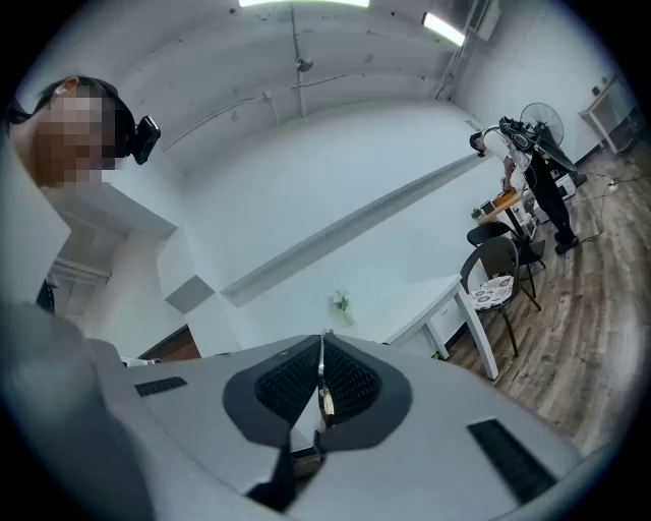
[request] Relative to the surface at [394, 252], how far back does the surface at [275, 134] sit?
[reply] Roughly 25 centimetres.
[request] Length of the straight line joining the surface at [394, 252] and the surface at [275, 134]?
[reply] Roughly 195 centimetres.
[request] What depth would a depth sensor at the camera report for the surface at [365, 306]?
[reply] Roughly 119 centimetres.
[request] Estimate the distance between the camera and the surface at [357, 119].
[reply] Roughly 162 centimetres.
[request] please estimate depth for the surface at [416, 192]
[reply] Roughly 148 centimetres.
[request] Let me know the depth of the surface at [414, 135].
[reply] Roughly 155 centimetres.
[request] Distance of the surface at [271, 339] from the lens?
[reply] Roughly 113 centimetres.
